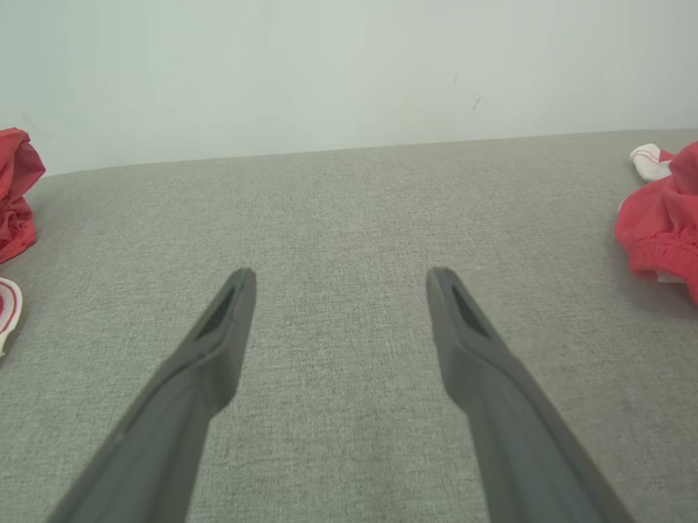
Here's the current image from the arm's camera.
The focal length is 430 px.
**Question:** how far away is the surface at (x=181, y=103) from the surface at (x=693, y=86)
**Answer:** 72.3cm.

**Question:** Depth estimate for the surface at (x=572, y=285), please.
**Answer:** 24.8cm.

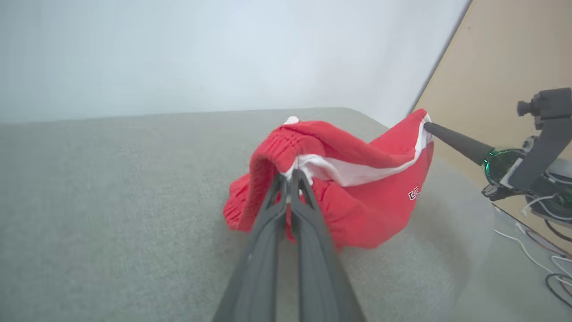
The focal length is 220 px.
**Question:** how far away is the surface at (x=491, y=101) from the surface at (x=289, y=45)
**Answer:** 100.7cm.

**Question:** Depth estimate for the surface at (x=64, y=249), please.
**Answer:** 17.3cm.

